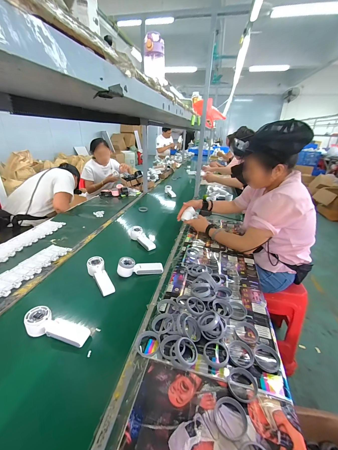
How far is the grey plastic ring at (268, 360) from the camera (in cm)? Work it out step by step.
Edge pixels: (267, 345), (267, 373)
True span ~ 6.6 cm
Span in pixels = 373 - 345 = 28 px
Focal length ~ 200 px
Depth = focal length * true span / span in pixels = 200 * 6.6 / 28 = 47.1 cm
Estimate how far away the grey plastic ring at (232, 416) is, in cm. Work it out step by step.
Edge pixels: (230, 397), (230, 440)
True span ~ 8.2 cm
Span in pixels = 440 - 397 = 43 px
Depth = focal length * true span / span in pixels = 200 * 8.2 / 43 = 38.1 cm
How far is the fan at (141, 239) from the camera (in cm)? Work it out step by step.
Edge pixels: (131, 227), (151, 250)
True span ~ 14.5 cm
Span in pixels = sqrt((151 - 131)**2 + (250 - 227)**2) = 30 px
Depth = focal length * true span / span in pixels = 200 * 14.5 / 30 = 96.7 cm
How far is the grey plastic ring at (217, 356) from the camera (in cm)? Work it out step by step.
Edge pixels: (216, 341), (216, 369)
True span ~ 6.7 cm
Span in pixels = 369 - 341 = 28 px
Depth = focal length * true span / span in pixels = 200 * 6.7 / 28 = 47.9 cm
